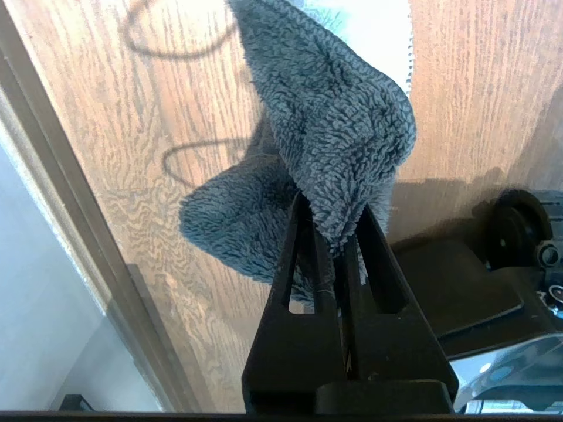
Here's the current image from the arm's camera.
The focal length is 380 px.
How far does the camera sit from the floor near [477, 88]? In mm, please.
around 430 mm

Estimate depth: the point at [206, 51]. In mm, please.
around 404 mm

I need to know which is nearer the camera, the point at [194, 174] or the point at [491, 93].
the point at [491, 93]

